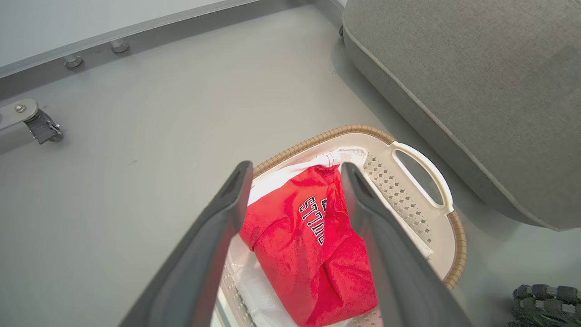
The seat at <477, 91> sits 303 mm from the camera.
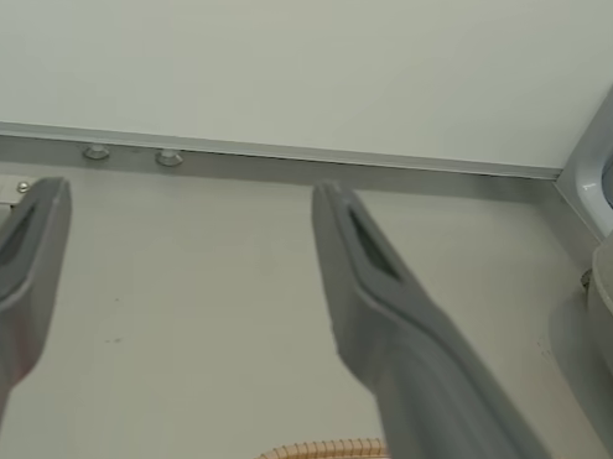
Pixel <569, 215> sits 939 mm from the camera.
